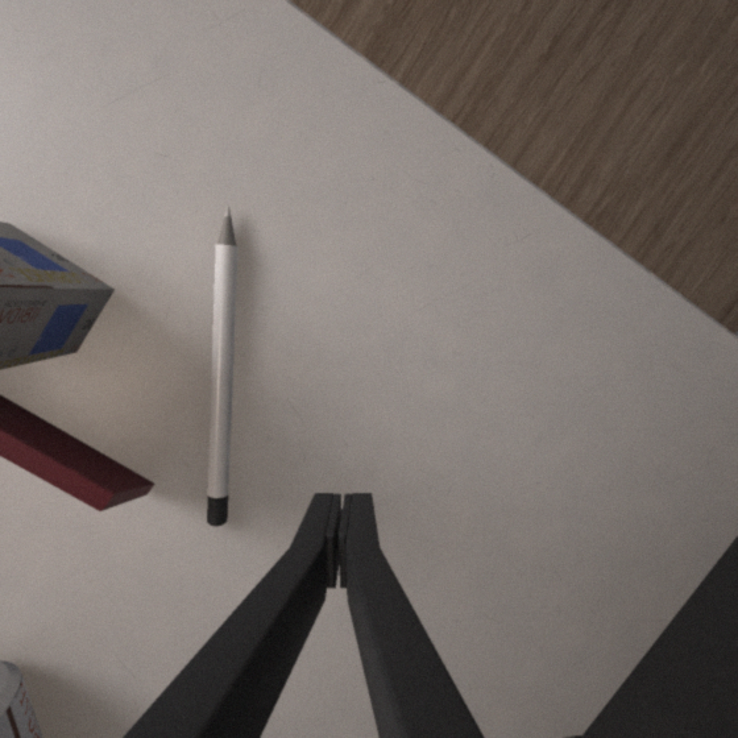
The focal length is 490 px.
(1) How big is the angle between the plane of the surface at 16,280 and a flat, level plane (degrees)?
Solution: 90°
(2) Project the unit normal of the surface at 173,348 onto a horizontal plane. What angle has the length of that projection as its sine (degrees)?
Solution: 0°
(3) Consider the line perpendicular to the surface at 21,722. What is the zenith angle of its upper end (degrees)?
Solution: 80°
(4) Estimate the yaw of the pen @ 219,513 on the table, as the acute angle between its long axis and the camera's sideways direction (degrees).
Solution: 85°
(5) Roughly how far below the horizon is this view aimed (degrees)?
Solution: 80°
